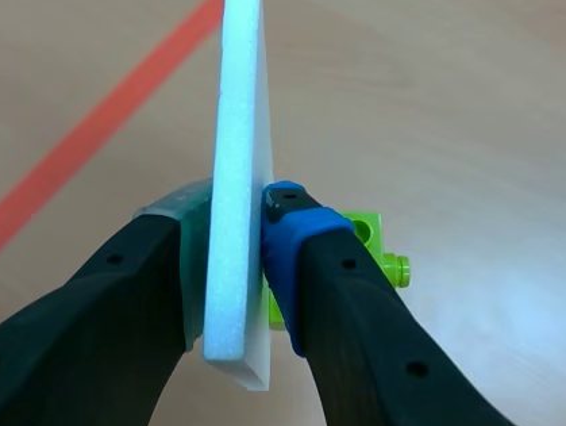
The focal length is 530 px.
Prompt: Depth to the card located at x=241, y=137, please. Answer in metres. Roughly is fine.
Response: 0.09 metres

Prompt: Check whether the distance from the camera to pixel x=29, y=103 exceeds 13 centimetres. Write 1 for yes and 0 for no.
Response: 1

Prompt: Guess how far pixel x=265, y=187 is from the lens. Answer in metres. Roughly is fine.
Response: 0.12 metres

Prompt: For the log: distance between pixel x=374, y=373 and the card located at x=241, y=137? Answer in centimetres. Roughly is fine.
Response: 5 centimetres

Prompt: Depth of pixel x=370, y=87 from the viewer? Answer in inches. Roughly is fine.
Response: 12 inches

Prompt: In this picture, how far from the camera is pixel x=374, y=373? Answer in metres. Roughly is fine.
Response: 0.06 metres

